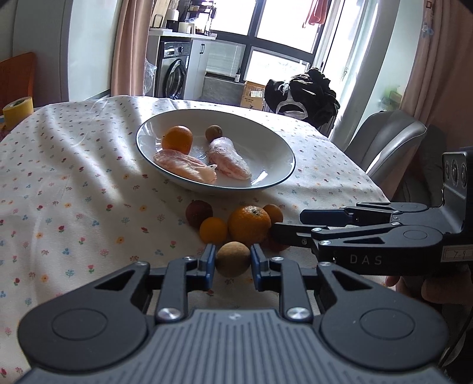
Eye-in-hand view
width of the small brown fruit at (197, 211) (centimetres):
2.6
farther one between the small brown fruit at (197, 211) and the brown kiwi-like fruit at (214, 132):
brown kiwi-like fruit
est. distance the plate at (270, 157) to the brown kiwi-like fruit at (214, 132) (centimetres):
9.0
